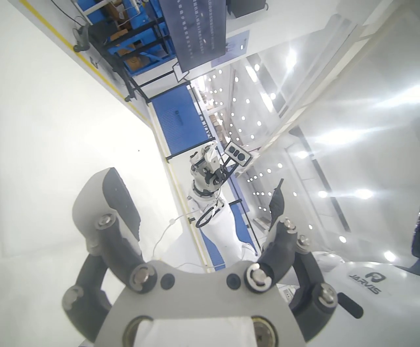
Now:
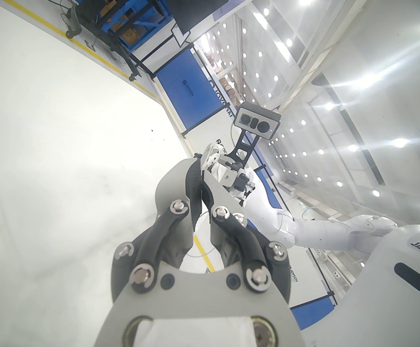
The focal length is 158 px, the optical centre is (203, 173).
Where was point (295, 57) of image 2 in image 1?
[277, 108]
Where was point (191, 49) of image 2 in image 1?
[188, 86]
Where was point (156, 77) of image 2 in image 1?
[151, 103]
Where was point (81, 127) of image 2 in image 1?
[74, 136]
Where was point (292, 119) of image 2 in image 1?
[270, 161]
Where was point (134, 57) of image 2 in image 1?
[133, 81]
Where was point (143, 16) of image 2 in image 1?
[150, 49]
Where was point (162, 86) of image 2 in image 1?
[155, 112]
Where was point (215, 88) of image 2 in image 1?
[204, 123]
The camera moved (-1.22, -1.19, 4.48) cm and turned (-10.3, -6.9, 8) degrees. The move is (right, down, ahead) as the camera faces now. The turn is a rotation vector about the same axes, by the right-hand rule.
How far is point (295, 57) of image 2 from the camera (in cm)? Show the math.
Same point in image 1: (277, 108)
Lens distortion: too large to triangulate
Depth ≈ 487.2 cm
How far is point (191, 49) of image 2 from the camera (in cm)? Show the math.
Same point in image 1: (188, 86)
Lens distortion: small
Without the rotation = (188, 86) rotated by (10.3, 6.9, -8) degrees = (191, 48)
Shift in y = 48 - 49 = -1 px, too small to triangulate
Depth ≈ 322.8 cm
